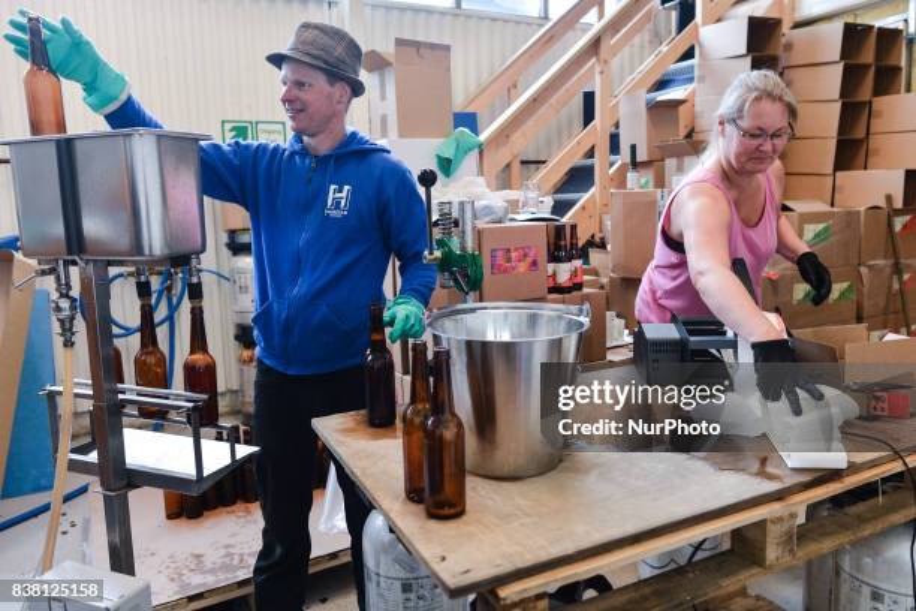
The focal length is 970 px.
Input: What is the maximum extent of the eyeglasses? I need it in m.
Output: Roughly 0.13 m.
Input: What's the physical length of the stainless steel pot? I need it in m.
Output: Approximately 0.28 m.
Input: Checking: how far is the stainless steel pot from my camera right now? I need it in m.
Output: It's about 1.52 m away.
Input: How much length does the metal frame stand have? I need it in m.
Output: 0.54 m or so.
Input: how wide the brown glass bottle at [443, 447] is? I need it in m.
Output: Maybe 0.06 m.
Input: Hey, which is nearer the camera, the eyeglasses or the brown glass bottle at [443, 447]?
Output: It looks like the brown glass bottle is nearer.
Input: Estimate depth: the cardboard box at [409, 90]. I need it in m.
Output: About 3.15 m from the camera.
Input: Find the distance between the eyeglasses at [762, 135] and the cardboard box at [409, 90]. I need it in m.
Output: Straight line: 1.44 m.
